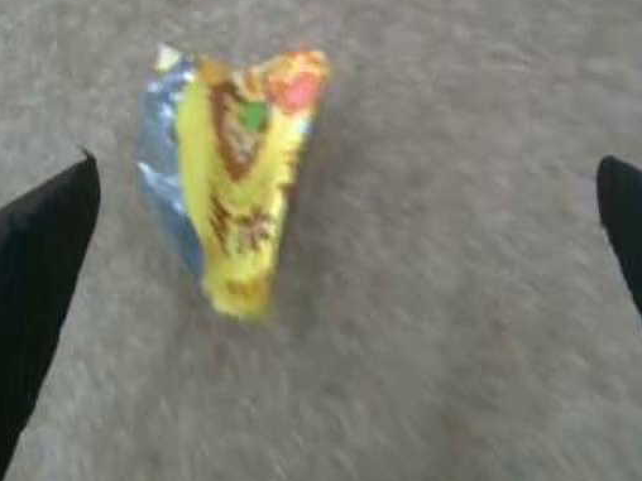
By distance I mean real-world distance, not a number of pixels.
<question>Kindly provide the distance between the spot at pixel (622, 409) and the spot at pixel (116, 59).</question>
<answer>around 9.1 inches</answer>
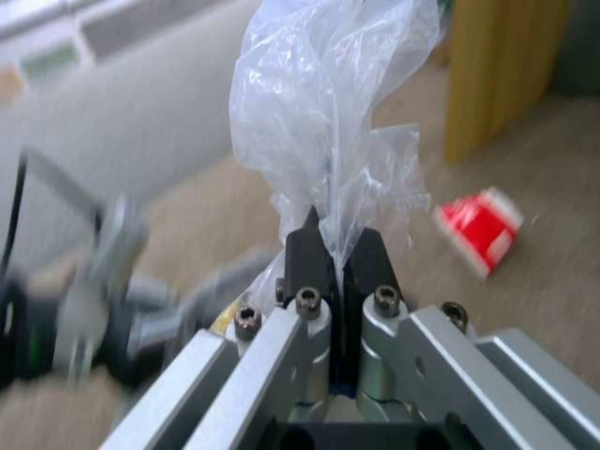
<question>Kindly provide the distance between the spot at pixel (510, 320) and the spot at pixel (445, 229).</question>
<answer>around 6.9 inches</answer>
